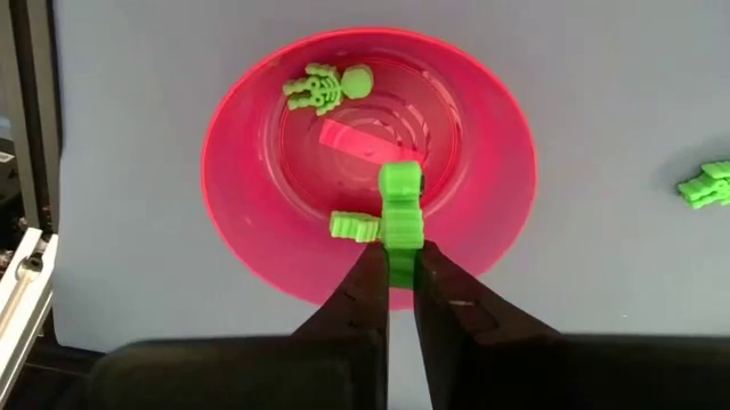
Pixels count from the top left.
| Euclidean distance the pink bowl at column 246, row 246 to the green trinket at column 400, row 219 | 3.2 inches |
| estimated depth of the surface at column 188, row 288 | 8.8 inches |
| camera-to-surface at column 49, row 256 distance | 8.1 inches |
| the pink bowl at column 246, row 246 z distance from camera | 6.0 inches |
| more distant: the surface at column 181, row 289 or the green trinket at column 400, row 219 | The surface at column 181, row 289 |
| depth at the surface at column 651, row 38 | 5.6 inches |
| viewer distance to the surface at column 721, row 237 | 7.7 inches |
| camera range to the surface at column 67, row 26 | 5.6 inches |
